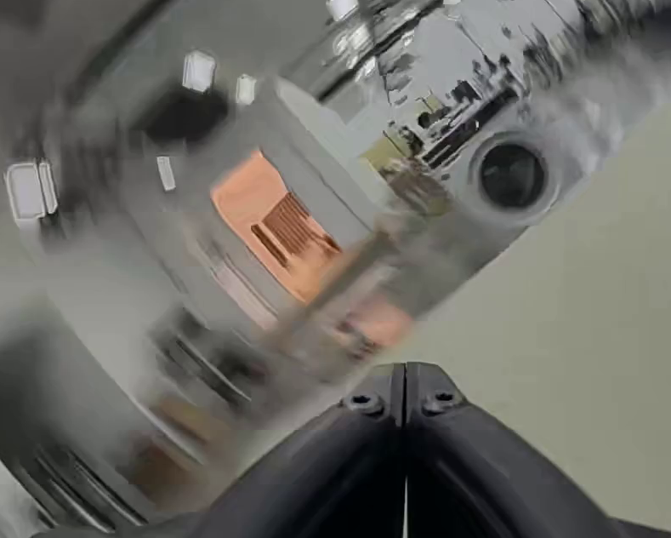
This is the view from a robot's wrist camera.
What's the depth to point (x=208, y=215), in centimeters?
around 773.3 cm
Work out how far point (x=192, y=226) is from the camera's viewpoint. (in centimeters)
around 749.3 cm
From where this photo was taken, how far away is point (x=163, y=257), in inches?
around 281.1 in
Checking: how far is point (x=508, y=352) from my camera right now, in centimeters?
around 79.5 cm
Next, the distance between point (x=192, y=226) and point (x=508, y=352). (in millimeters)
around 7210 mm
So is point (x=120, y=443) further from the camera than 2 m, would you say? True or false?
true
